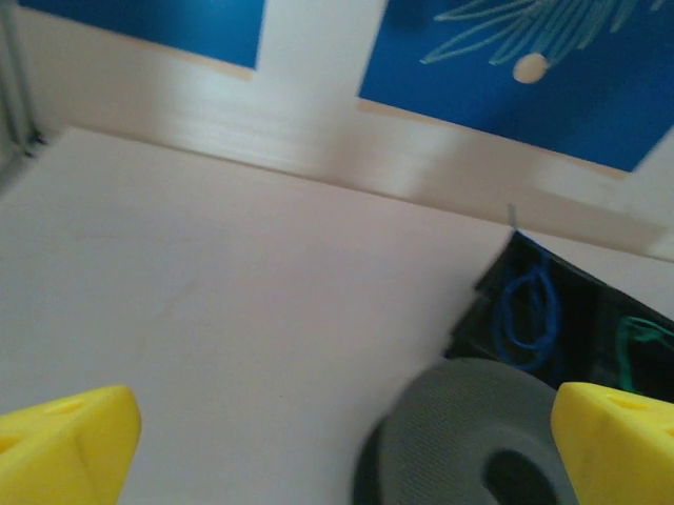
Which is further off, the spot at pixel (204,159) or the spot at pixel (91,449)?
The spot at pixel (204,159)
Could you estimate how far the spot at pixel (293,441) is from the camera? Give it in inches. A rough figure will do. Spell it out.
Thirteen inches
Give me the direct distance from the spot at pixel (204,159) to the spot at pixel (223,230). Give it in inches. A rough figure will do. Spell it out.
Five inches
Checking: how far is the spot at pixel (518,141) from my camera right now? Give it in inches. A rough figure will do. Spell it out.
Twenty-two inches
Measure the spot at pixel (518,141) to the spot at pixel (293,441), straight line. Give it in inches. A rough figure will do. Spell it out.
Eighteen inches
The spot at pixel (606,119) — depth? Give it in inches. A rough figure will do. Spell it out.
Twenty-one inches
